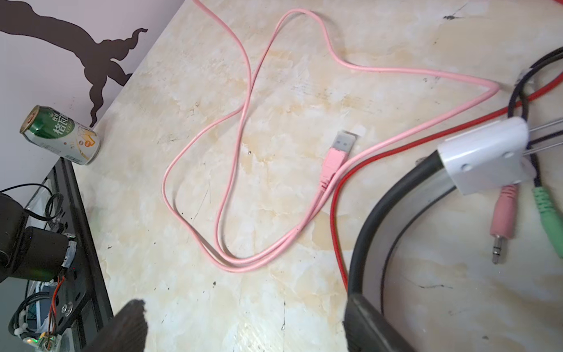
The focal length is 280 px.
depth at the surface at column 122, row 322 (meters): 0.079
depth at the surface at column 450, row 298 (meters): 0.177
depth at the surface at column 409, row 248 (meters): 0.195
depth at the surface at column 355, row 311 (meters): 0.095
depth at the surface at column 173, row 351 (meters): 0.248
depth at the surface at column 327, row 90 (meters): 0.275
